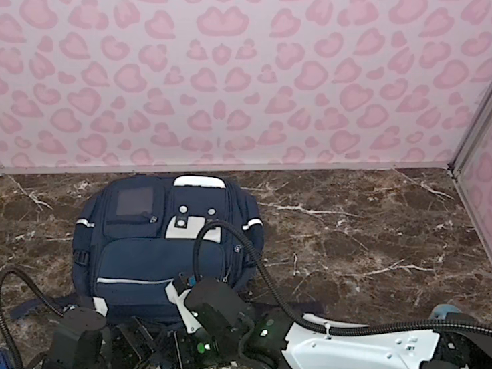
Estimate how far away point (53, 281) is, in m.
1.034
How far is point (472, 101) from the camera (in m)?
1.129
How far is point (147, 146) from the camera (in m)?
1.219
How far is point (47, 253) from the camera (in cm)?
107.9
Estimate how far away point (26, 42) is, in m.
1.010
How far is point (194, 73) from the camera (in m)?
1.070
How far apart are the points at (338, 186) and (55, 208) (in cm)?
67.2
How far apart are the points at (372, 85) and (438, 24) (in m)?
0.171
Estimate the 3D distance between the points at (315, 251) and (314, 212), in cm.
11.1
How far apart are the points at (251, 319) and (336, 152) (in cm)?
69.8
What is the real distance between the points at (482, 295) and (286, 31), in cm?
66.1
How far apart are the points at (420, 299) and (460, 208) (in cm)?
29.2
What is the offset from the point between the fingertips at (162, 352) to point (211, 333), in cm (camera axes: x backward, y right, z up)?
15.2, 7.8, 7.0
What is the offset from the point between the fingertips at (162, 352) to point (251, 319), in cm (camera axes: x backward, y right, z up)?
16.1, 13.1, 9.1
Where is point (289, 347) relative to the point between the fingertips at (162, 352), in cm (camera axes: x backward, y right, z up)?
23.7, 16.8, 7.4
